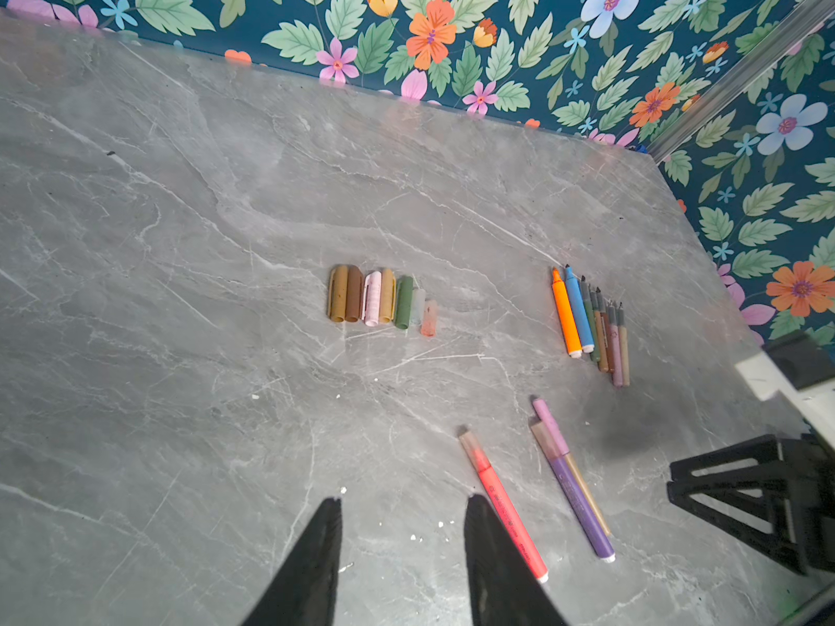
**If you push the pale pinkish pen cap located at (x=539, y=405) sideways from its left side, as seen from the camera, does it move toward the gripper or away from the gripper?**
away from the gripper

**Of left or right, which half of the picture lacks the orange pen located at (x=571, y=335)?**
left

